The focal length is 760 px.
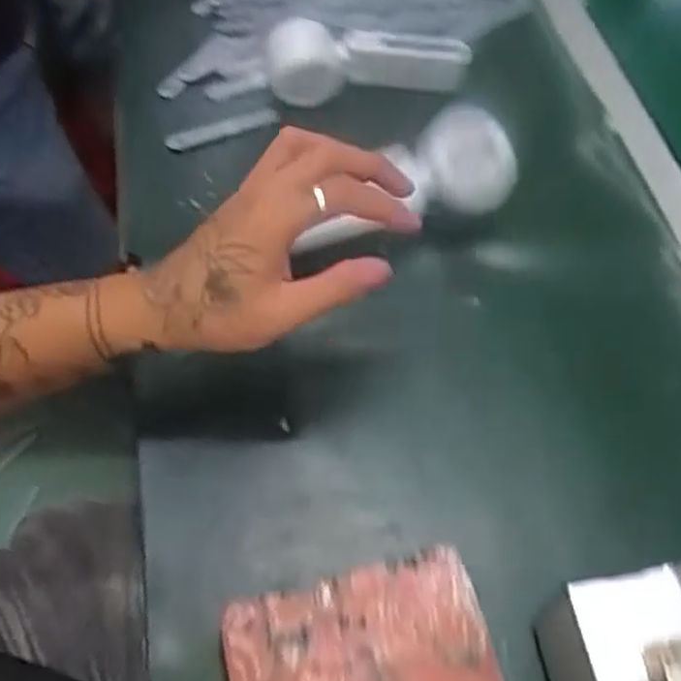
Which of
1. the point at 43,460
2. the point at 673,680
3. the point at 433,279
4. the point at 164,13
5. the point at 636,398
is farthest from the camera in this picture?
the point at 43,460

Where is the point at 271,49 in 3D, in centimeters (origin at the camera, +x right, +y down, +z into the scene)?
(-5.9, -25.0, 64.8)

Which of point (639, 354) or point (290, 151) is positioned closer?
point (290, 151)

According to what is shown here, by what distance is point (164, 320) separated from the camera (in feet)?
1.332

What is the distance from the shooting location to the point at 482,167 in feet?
1.634

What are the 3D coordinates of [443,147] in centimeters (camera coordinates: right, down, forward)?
(6.7, -12.5, 48.6)

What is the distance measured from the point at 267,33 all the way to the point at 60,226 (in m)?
0.467

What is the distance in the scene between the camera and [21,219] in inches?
37.73

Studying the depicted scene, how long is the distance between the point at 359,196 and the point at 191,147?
268 millimetres

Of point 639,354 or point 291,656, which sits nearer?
point 291,656

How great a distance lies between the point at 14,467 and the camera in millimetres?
1314

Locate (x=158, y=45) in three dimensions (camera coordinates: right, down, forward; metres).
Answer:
(-0.196, -0.318, 0.814)

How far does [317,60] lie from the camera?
65.1 centimetres

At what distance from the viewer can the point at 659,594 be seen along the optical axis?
1.153 feet

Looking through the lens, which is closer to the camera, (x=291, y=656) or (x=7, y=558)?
(x=291, y=656)

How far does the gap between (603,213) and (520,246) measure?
0.062 m

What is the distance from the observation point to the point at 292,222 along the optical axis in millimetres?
380

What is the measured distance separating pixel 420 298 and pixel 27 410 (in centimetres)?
97.9

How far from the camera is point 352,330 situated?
1.707 feet

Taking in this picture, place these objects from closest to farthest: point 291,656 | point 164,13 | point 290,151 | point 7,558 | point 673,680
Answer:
point 673,680
point 291,656
point 290,151
point 7,558
point 164,13

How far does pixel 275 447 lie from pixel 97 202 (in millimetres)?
666

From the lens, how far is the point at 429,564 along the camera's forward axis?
0.398 metres

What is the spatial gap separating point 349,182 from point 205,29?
1.361 ft
